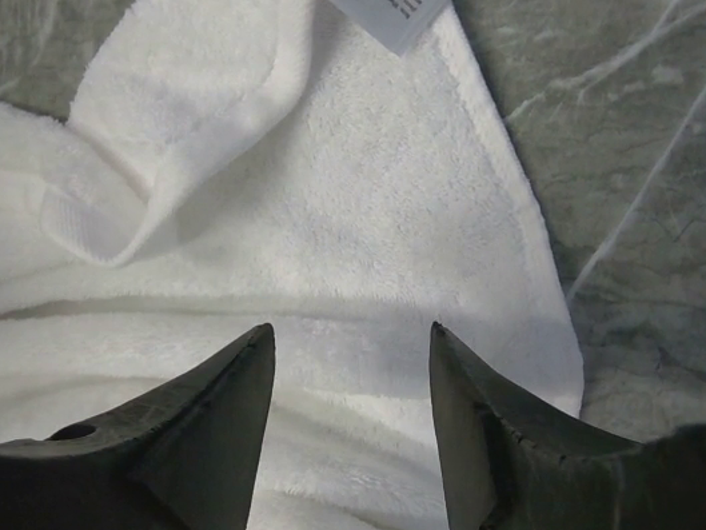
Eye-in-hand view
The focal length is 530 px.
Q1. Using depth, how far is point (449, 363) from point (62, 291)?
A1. about 20.9 centimeters

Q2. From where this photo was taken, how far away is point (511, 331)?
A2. about 19.1 centimeters

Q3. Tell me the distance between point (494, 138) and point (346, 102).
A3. about 5.8 centimeters

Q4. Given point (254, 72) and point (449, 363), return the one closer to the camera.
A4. point (449, 363)

